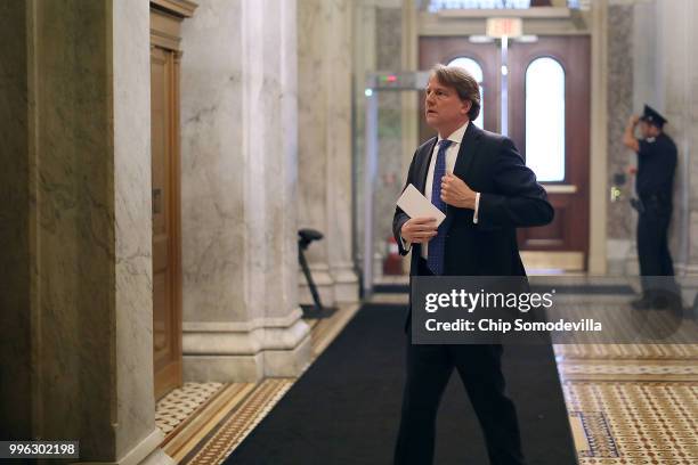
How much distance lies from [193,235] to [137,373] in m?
2.30

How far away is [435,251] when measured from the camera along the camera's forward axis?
377cm

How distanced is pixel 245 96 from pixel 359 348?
90.4 inches

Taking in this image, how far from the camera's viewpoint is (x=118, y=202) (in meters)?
4.23

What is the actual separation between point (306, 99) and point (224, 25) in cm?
359

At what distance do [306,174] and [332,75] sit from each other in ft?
3.18

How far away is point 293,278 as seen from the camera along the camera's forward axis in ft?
24.1

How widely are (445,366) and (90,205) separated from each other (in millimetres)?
1435

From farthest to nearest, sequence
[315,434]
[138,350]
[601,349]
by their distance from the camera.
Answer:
[601,349] → [315,434] → [138,350]

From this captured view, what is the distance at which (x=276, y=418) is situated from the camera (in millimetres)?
5785

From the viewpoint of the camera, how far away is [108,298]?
4191 mm

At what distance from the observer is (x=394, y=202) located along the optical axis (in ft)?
40.7

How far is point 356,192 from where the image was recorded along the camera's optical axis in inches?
445

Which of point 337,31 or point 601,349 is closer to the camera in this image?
point 601,349

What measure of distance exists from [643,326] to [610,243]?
3573mm

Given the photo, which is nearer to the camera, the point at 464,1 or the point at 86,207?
the point at 86,207

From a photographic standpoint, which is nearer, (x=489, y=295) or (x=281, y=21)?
(x=489, y=295)

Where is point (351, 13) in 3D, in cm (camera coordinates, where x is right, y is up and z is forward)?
(3, 215, 1116)

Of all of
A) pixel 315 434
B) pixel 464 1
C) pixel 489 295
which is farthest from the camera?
pixel 464 1

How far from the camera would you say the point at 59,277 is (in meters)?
4.19

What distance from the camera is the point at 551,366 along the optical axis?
24.3 feet

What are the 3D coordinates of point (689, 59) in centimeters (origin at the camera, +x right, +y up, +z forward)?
(310, 157, 1041)

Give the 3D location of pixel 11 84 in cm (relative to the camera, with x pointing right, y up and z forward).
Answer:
(-122, 53, 413)
